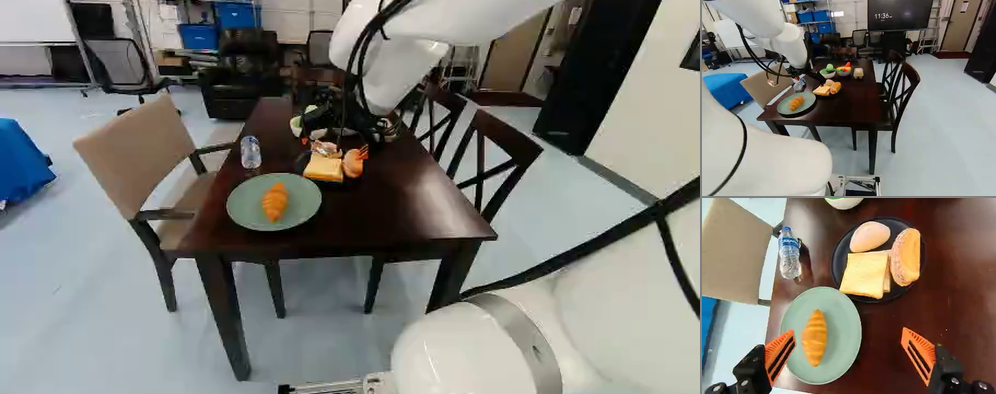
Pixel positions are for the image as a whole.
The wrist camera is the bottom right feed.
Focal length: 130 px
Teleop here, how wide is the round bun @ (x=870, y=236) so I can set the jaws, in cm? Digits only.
7.0
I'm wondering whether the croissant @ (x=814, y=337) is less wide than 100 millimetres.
Yes.
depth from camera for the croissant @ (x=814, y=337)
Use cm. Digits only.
34.1
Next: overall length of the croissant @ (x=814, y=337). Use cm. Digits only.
14.0
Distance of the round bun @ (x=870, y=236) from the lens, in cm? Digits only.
34.5
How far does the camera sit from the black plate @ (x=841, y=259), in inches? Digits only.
16.1
